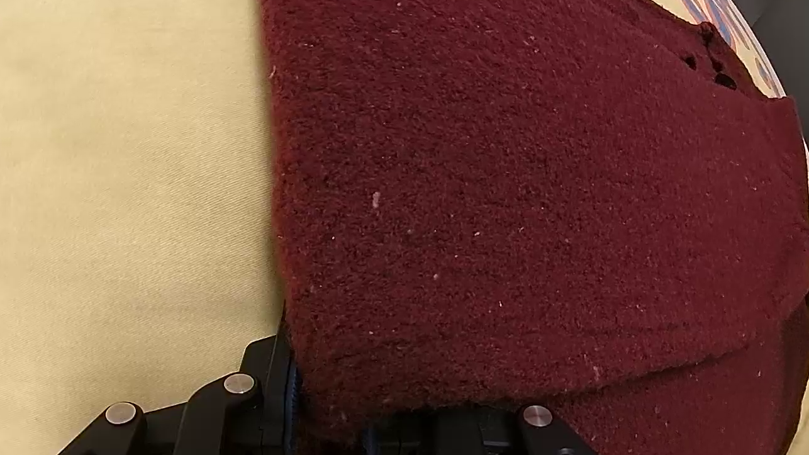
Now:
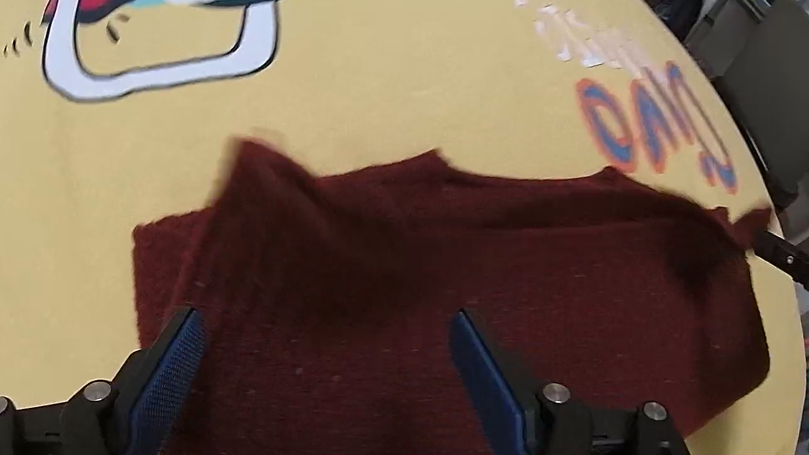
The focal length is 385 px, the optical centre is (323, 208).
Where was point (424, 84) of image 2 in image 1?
out of view
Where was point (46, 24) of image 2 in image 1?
out of view
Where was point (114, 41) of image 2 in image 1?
out of view
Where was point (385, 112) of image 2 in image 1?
out of view
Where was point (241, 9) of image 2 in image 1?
out of view
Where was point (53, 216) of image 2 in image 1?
out of view
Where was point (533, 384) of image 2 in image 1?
on the gripper
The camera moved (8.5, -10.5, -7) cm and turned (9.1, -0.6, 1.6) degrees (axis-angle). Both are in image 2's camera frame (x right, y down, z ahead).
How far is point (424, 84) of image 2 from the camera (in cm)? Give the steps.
In image 1: out of view, so can't triangulate
Estimated depth: about 29.7 cm
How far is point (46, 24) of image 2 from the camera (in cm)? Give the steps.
In image 1: out of view, so can't triangulate
Estimated depth: about 31.9 cm
